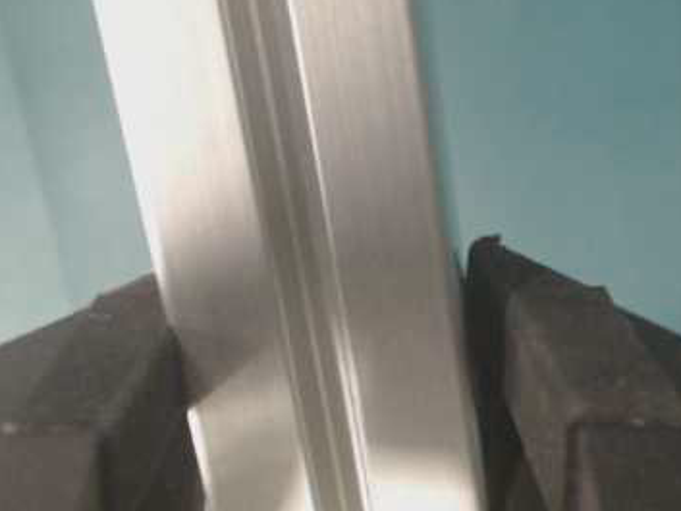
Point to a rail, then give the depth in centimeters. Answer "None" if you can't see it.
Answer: (267,161), 10 centimetres
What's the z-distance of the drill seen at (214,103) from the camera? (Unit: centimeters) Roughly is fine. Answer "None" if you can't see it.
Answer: None
